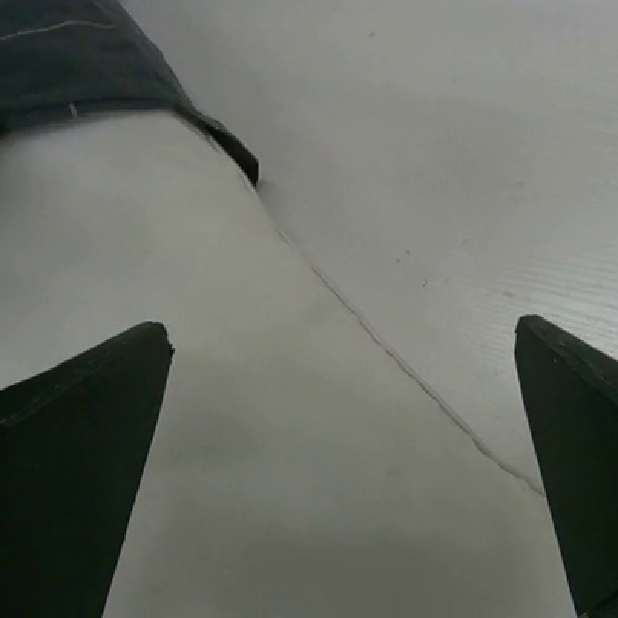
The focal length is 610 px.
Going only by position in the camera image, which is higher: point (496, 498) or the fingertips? the fingertips
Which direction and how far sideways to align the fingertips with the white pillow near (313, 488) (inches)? left 0.4 in
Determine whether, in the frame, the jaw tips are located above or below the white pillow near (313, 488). above
